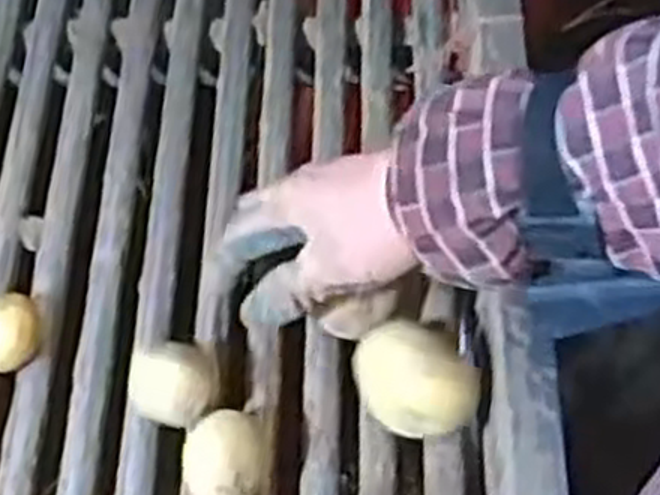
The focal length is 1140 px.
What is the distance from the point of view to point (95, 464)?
1.894 ft

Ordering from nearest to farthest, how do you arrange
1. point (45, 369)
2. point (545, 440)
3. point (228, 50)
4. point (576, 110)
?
point (576, 110) → point (545, 440) → point (45, 369) → point (228, 50)

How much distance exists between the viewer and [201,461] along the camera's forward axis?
1.764ft

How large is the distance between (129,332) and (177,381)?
0.228ft

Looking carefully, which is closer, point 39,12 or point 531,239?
point 531,239

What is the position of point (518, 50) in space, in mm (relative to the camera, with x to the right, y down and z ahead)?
(106, -111, 652)

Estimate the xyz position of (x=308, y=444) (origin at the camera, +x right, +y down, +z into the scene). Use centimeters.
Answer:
(-1.1, 10.1, 58.2)

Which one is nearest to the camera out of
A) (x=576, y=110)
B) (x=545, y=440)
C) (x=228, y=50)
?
(x=576, y=110)

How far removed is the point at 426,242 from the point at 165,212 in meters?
0.220

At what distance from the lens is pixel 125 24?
742mm

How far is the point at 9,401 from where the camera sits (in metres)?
0.595

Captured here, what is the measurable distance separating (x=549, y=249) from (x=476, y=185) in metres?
0.043

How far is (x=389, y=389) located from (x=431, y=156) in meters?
0.128

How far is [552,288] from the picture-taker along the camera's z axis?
20.20 inches

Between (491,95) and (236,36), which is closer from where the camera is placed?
(491,95)

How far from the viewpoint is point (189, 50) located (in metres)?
0.729

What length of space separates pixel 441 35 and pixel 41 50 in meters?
0.258

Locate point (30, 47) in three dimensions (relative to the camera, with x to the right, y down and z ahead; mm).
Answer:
(-194, -130, 738)

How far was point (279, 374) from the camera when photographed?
60.4cm

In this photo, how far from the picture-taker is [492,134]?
0.475 meters

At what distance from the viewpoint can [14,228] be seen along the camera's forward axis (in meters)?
0.645

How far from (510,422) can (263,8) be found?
0.340 meters

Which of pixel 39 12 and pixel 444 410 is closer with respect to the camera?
pixel 444 410
